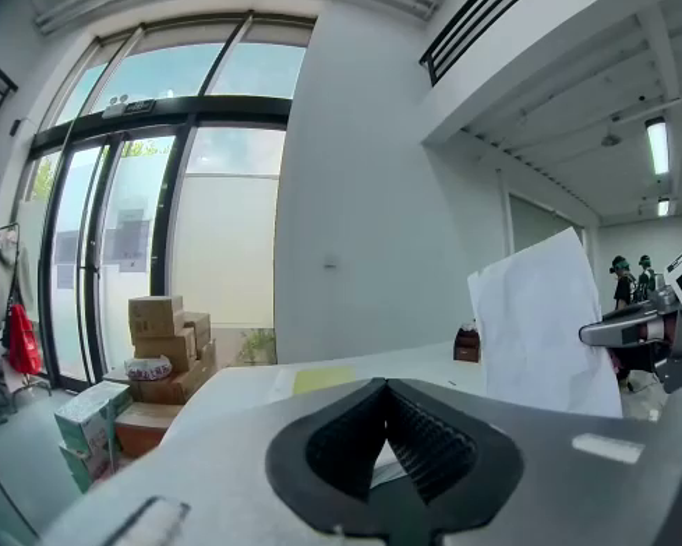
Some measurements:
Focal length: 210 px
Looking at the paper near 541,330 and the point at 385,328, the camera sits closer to the paper near 541,330.
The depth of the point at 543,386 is 0.20 metres.
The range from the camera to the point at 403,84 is 1.68 metres.
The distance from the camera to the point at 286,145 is 1.43 metres.
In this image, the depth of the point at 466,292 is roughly 1.69 metres.
